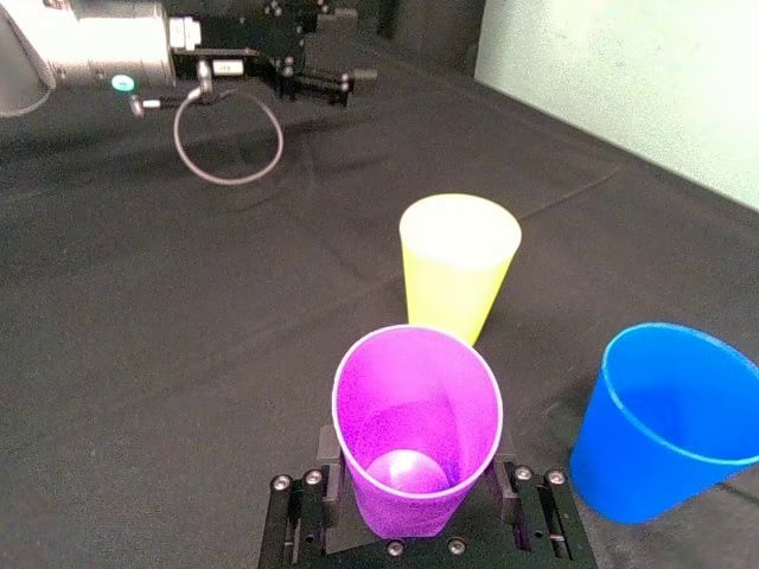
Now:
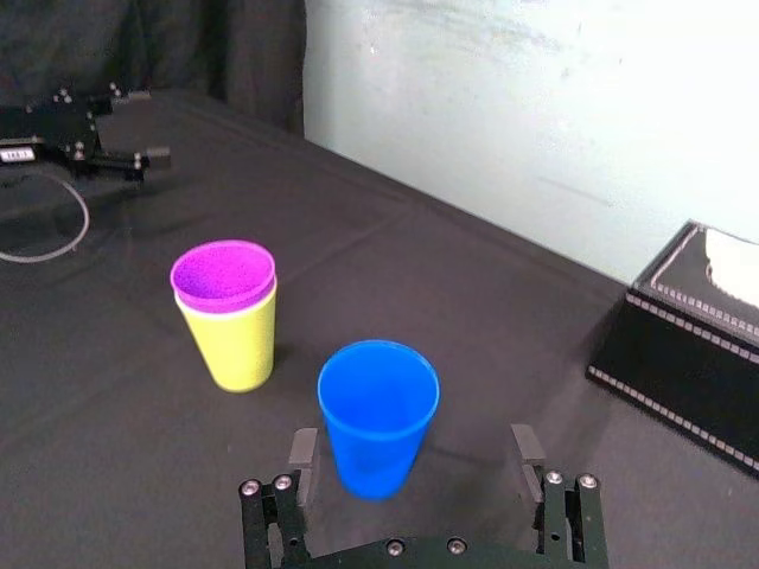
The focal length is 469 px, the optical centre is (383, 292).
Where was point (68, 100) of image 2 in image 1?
[278, 12]
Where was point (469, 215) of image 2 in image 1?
[698, 184]
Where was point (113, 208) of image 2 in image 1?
[294, 139]
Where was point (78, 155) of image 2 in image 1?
[287, 71]
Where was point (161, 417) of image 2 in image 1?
hidden
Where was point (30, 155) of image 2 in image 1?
[239, 69]
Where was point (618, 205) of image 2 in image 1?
out of view
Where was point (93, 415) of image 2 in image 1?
[284, 355]
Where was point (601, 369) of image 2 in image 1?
out of view
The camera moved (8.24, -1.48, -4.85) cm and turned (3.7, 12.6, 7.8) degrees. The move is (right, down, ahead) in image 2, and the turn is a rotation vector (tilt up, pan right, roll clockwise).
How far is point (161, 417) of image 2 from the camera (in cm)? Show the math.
Match in image 1: hidden, so can't triangulate
Depth by eye ~ 31.6 cm
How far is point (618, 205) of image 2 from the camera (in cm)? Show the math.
Match in image 1: out of view, so can't triangulate
Depth by eye ~ 69.1 cm
